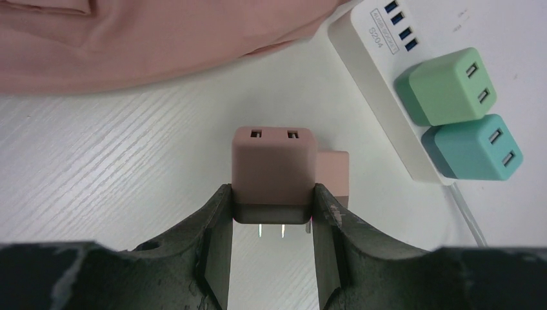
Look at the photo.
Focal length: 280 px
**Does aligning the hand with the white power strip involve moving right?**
yes

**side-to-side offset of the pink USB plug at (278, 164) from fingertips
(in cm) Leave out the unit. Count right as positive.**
0.2

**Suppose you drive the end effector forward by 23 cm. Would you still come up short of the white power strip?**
no

